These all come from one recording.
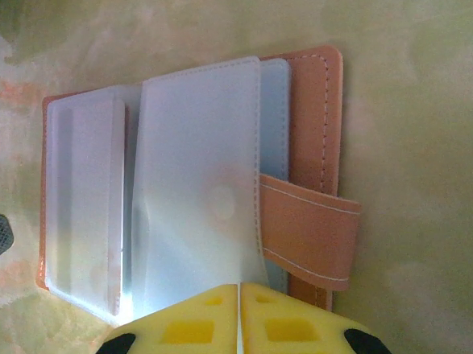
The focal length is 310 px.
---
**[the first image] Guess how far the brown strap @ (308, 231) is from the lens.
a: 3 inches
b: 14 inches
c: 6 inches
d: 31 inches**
a: 3 inches

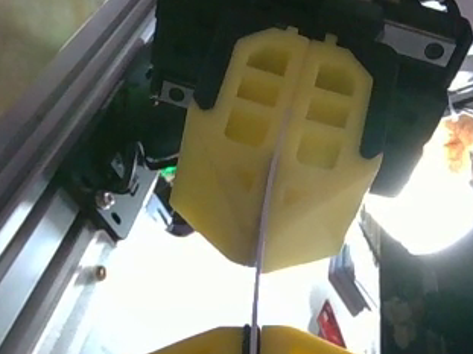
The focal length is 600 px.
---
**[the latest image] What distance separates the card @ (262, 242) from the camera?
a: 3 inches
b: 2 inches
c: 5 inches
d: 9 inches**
c: 5 inches

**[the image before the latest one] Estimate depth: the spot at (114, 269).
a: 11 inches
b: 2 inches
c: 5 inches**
c: 5 inches

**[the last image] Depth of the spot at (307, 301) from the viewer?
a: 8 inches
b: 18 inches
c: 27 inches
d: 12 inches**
c: 27 inches

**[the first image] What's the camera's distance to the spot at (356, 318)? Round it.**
3 inches

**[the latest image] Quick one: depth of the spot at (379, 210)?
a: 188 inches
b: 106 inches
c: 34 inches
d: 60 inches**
c: 34 inches

